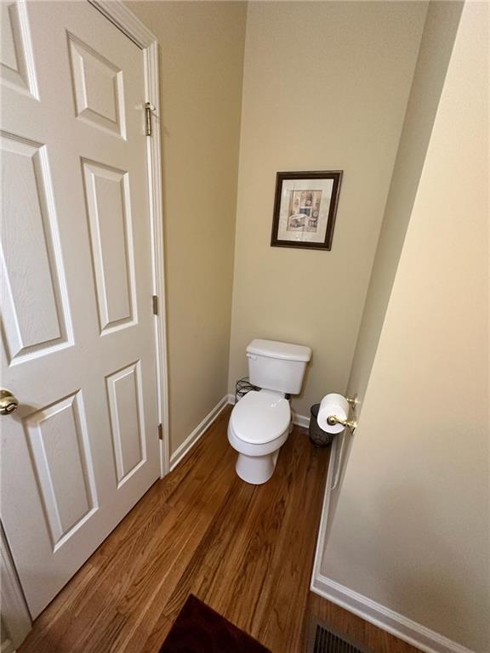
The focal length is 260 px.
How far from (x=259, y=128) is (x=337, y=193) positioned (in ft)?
2.13

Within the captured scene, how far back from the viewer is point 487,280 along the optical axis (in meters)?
0.58

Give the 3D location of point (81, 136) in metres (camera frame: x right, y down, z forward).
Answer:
(-0.50, -0.58, 0.78)

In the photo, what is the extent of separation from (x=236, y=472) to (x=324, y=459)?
612 millimetres

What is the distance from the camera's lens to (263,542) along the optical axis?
123 cm

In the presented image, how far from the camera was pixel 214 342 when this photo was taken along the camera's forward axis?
1.86 metres

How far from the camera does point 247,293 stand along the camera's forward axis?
6.37ft

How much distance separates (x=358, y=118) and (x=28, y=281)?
1.74m

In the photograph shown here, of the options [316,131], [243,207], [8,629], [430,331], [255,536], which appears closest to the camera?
[430,331]

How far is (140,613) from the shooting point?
0.97 m

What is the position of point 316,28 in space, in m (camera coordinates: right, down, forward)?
(0.38, -1.59, 1.37)

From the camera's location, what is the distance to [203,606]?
3.28 feet

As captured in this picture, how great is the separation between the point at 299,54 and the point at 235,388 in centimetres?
225

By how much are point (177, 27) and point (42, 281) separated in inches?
44.9

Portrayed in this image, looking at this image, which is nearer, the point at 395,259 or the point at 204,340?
the point at 395,259

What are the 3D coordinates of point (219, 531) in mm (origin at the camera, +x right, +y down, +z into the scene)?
(-128, 1015, 1264)

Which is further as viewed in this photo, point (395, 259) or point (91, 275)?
point (91, 275)

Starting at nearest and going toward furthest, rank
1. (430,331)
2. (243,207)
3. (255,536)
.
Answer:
1. (430,331)
2. (255,536)
3. (243,207)

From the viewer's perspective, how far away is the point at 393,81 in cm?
131

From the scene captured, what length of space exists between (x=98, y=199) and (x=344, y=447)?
4.63 feet

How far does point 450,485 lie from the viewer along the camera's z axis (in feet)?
2.45

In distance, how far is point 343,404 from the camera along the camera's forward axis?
927 mm
